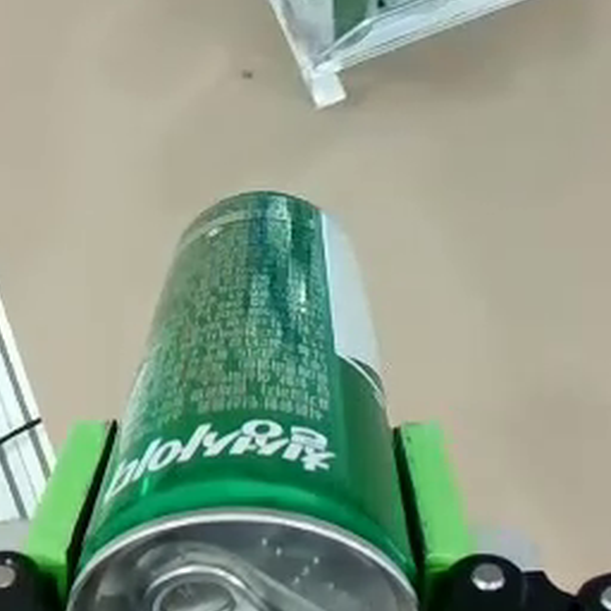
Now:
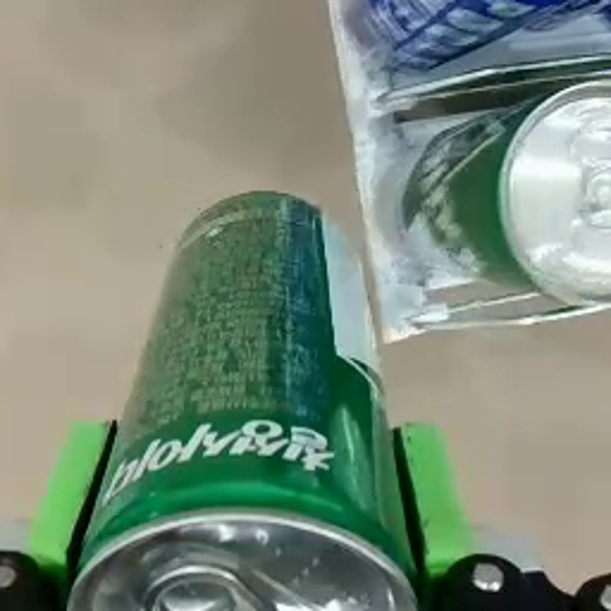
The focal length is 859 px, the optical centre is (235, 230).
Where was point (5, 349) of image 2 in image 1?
[76, 172]
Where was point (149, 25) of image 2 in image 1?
out of view
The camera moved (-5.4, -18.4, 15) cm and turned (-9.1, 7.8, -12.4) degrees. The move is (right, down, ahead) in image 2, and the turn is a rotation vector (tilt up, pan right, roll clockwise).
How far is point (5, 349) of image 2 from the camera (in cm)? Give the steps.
In image 1: (76, 172)
Lens distortion: too large to triangulate
Depth: about 32.2 cm
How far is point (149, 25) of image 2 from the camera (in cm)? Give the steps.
In image 1: out of view, so can't triangulate
Depth: about 32.2 cm
